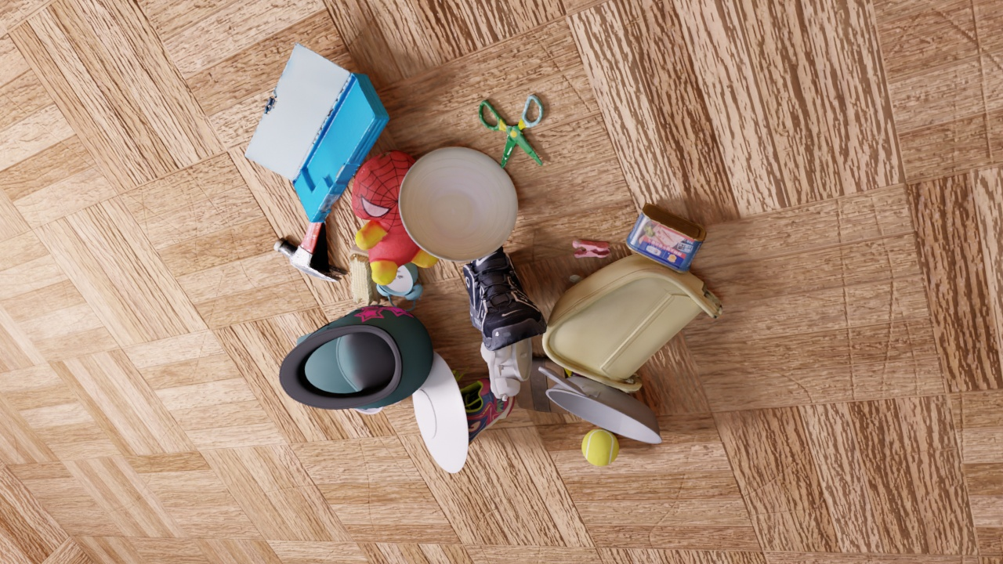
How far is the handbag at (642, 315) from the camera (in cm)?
107.5
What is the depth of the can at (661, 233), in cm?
101.1
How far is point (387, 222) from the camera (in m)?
1.08
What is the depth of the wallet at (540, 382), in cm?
127.1
